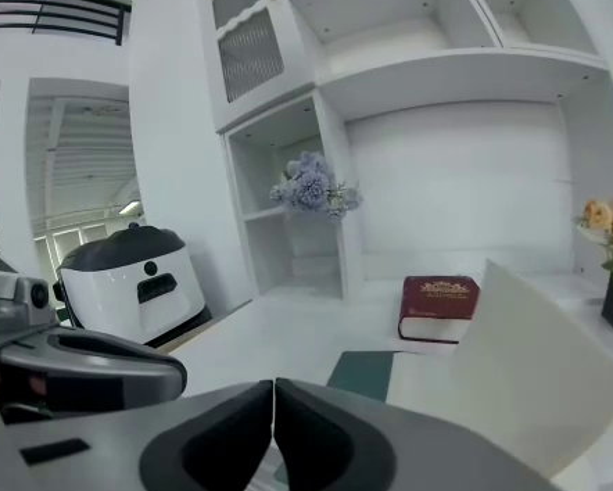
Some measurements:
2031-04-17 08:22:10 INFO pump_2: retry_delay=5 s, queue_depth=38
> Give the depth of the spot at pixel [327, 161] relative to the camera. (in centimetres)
44.9 cm.
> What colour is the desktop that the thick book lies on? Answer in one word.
White
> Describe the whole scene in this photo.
A gripper reaches toward a white desk with open shelves and cabinets above it. A thick dark red book lies on the desk near a large pale sheet or cover, and bluish-purple flowers stick out from a shelf. A white and black machine stands to the left, and more flowers are at the right edge.
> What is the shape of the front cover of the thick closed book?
Roughly rectangular
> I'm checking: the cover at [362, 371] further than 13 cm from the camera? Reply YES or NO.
YES.
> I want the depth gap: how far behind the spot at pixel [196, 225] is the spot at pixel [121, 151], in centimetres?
133.1 cm.
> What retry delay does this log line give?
The retry delay is 5 s.
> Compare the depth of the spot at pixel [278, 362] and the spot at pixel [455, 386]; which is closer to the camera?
The spot at pixel [455, 386].
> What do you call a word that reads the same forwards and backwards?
A word that reads the same in both directions is called a palindrome.
